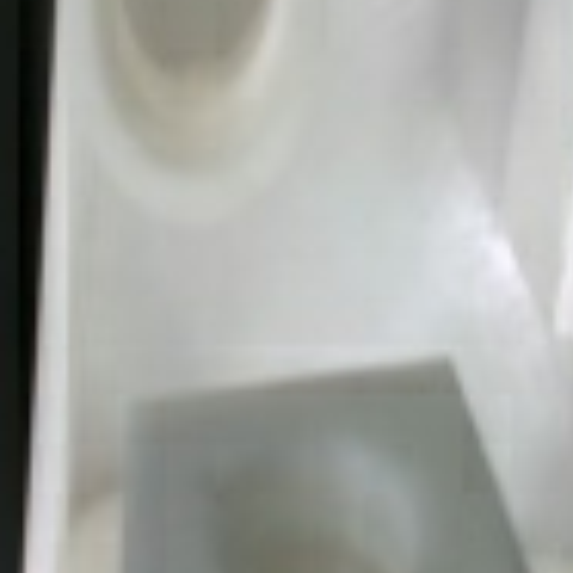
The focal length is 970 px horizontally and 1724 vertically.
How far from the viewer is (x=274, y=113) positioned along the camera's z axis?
14.5 centimetres

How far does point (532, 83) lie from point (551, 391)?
3.3 centimetres

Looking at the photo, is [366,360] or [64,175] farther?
[366,360]

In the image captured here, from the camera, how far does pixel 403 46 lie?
0.15 m

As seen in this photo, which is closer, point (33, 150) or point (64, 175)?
point (64, 175)

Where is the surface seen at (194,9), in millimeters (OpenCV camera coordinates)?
(-14, -24, 149)

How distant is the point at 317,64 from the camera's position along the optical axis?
0.14 metres

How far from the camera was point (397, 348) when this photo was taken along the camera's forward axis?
0.537ft

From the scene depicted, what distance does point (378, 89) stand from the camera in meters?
0.15

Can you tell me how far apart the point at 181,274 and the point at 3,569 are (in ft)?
0.14

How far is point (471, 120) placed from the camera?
0.513ft

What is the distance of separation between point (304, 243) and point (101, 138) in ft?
0.12

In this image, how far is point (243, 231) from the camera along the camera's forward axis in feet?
0.52

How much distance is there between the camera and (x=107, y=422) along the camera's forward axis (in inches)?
6.39

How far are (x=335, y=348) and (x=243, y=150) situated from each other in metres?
0.03

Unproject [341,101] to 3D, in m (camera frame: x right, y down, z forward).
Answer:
(0.009, -0.017, 0.154)

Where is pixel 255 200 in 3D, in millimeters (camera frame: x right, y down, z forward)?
(-5, -8, 156)

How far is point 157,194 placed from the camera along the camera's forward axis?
144 mm

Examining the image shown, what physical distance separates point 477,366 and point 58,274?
72 mm
